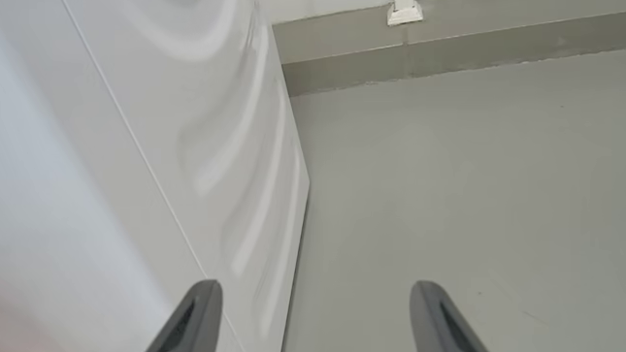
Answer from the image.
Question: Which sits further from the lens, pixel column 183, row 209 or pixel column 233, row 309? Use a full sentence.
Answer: In terms of distance to the camera, between pixel column 233, row 309 and pixel column 183, row 209 the larger belongs to pixel column 233, row 309.

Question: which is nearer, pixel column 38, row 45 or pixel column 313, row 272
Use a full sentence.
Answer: Weighing pixel column 38, row 45 against pixel column 313, row 272 for camera distance, the nearer is pixel column 38, row 45.

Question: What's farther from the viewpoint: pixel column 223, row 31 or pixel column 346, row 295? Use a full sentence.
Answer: Between pixel column 223, row 31 and pixel column 346, row 295, the greater distance from the camera belongs to pixel column 346, row 295.

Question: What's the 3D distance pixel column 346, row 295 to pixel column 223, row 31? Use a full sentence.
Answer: A string stretched from pixel column 346, row 295 to pixel column 223, row 31 would measure 34.5 cm.

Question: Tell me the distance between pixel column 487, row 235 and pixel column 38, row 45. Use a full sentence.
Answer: Measured in 3D, the distance from pixel column 487, row 235 to pixel column 38, row 45 is 57.4 cm.

